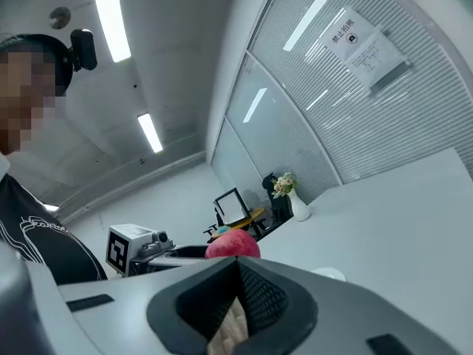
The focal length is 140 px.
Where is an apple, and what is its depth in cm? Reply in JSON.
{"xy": [231, 246], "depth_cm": 16.4}
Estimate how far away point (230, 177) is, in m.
3.266
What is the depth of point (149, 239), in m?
0.211
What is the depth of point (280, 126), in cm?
137.0
